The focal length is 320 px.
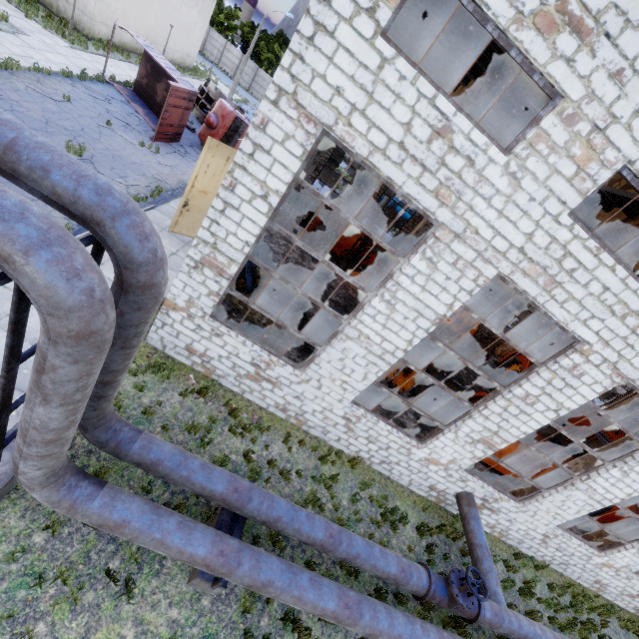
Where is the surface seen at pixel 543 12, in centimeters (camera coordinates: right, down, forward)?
(321, -440, 458)

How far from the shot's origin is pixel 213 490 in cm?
602

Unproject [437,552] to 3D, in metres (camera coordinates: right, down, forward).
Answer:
(3.61, 7.12, 9.76)

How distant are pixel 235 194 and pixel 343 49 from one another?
304 centimetres

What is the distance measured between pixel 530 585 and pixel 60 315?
51.1 feet

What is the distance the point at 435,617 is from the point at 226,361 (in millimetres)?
8610

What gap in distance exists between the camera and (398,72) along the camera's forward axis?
5.11m

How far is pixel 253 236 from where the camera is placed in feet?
22.4

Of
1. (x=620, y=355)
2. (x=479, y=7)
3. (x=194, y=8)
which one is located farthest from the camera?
(x=194, y=8)

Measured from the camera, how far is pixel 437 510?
11.0 m

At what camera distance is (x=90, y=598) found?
16.5 feet

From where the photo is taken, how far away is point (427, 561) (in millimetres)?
9242

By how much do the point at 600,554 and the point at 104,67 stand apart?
3415cm

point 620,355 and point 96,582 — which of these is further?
point 620,355

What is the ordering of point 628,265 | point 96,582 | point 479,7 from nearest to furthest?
point 479,7 < point 96,582 < point 628,265

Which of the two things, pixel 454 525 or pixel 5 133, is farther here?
pixel 454 525

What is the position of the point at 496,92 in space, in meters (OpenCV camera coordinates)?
(5.85, -7.50, 10.55)

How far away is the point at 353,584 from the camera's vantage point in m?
7.59

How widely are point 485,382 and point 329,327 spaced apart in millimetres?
14730

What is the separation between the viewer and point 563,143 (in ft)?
17.6

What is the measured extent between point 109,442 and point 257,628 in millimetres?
4426

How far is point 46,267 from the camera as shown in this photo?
257 cm
